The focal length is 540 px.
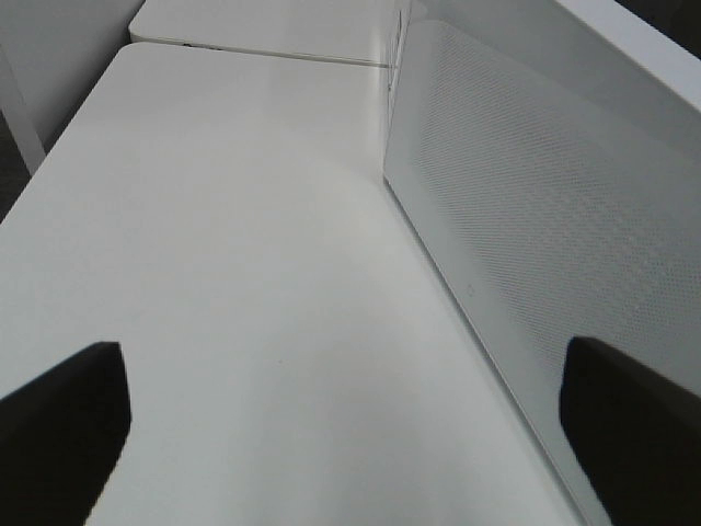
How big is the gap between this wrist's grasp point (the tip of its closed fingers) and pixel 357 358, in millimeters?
277

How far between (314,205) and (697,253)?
1.075ft

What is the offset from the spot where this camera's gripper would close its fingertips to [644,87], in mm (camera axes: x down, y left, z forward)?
(-96, -125, 111)

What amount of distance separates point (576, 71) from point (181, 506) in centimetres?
32.2

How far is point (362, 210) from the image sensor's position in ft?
1.628

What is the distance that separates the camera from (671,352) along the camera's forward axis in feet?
0.802

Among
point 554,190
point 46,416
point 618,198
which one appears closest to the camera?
point 46,416

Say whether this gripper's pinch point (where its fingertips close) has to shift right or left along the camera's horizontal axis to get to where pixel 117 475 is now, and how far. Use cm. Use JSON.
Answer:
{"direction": "left", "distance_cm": 14.0}

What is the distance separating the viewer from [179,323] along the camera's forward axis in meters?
0.405

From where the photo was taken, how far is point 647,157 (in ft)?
0.777

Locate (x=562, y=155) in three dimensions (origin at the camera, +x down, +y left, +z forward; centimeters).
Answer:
(-4.4, -11.3, 28.8)

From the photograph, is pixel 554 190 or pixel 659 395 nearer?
pixel 659 395

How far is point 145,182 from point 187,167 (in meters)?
0.042

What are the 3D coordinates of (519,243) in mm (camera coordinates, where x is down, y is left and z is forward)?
(3, -107, 338)

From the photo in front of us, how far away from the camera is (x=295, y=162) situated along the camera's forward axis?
53.8cm

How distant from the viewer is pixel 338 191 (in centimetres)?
51.3

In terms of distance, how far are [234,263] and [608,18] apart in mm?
313

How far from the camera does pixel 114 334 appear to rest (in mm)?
396

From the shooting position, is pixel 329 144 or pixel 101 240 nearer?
pixel 101 240

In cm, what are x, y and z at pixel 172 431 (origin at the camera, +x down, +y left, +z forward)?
(12.3, 11.3, 35.0)

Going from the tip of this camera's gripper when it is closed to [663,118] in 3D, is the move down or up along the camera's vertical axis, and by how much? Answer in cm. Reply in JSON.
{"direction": "up", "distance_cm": 8.1}

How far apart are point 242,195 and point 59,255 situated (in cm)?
15.8

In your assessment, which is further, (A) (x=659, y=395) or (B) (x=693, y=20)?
(B) (x=693, y=20)

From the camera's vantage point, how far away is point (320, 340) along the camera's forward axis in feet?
1.317

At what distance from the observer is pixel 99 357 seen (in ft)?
0.351

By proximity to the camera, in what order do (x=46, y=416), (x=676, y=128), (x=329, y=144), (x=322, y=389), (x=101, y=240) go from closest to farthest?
(x=46, y=416) → (x=676, y=128) → (x=322, y=389) → (x=101, y=240) → (x=329, y=144)

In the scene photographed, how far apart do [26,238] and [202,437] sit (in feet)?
0.787
